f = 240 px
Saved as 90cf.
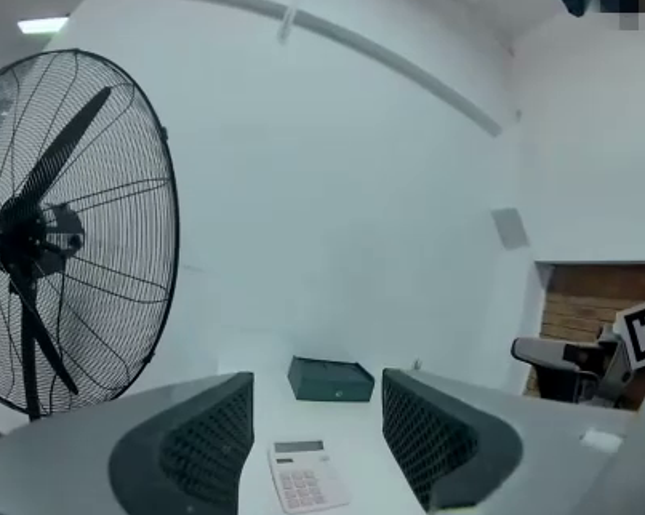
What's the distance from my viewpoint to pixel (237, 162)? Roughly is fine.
760mm, roughly.
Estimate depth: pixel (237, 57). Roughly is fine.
Close to 752mm.
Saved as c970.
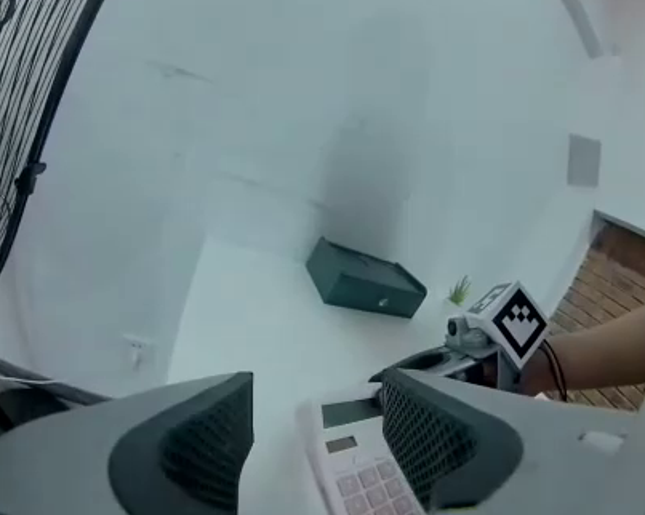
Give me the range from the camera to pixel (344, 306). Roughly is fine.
466mm from the camera.
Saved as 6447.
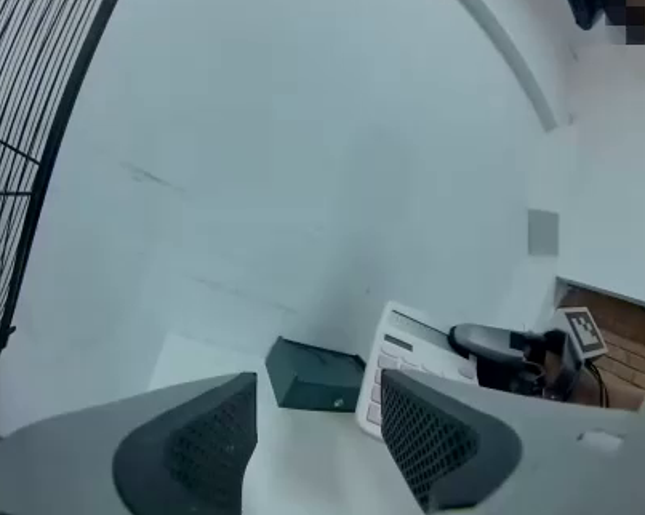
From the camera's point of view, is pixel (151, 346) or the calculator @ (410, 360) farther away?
Looks like pixel (151, 346).
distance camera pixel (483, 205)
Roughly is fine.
Estimated at 778mm.
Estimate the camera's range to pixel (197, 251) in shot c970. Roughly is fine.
That's 485mm.
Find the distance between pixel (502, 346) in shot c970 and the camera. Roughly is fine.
Looks like 196mm.
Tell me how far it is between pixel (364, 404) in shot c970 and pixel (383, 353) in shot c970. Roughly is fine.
About 163mm.
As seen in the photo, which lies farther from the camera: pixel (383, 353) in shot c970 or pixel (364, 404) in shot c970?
Pixel (383, 353) in shot c970.
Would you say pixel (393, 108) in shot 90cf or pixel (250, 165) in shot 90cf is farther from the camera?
Pixel (393, 108) in shot 90cf is more distant.
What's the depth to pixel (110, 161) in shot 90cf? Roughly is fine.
It's about 356mm away.
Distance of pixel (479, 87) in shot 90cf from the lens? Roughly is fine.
It's roughly 1088mm from the lens.
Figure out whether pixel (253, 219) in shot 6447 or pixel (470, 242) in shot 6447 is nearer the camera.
Pixel (253, 219) in shot 6447 is nearer.
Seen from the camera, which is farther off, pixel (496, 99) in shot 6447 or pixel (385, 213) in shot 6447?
Pixel (496, 99) in shot 6447 is farther.
